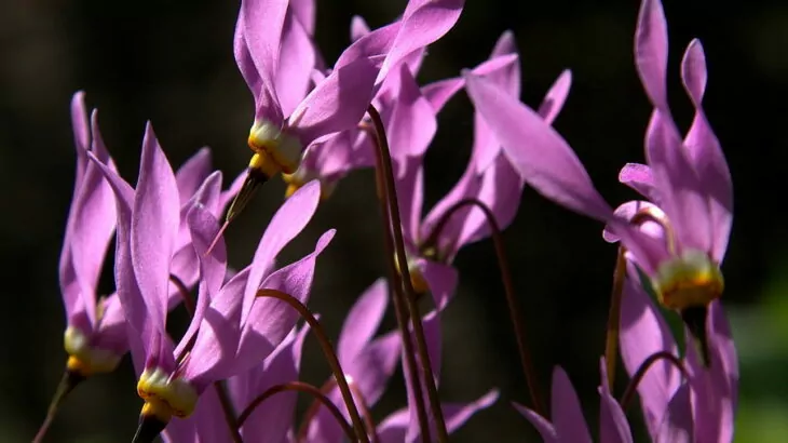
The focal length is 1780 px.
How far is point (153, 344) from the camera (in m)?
0.17
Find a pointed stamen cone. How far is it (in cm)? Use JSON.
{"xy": [698, 331], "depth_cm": 15.6}
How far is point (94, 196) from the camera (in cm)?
18.3
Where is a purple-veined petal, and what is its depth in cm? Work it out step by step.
Position in the image: (707, 151)
Endpoints: (690, 43), (720, 262)
Size in pixels = sqrt((720 - 690)**2 + (262 - 43)**2) = 221 px
Physical size ~ 1.9 cm
Depth = focal length * physical size / size in pixels = 1780 * 1.9 / 221 = 15.3 cm
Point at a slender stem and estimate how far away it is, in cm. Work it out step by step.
Position in the image: (401, 305)
Endpoints: (377, 156), (424, 434)
Size in pixels = sqrt((424 - 377)**2 + (434 - 156)**2) = 282 px
Physical size ~ 2.8 cm
Depth = focal length * physical size / size in pixels = 1780 * 2.8 / 282 = 17.7 cm
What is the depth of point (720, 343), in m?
0.17
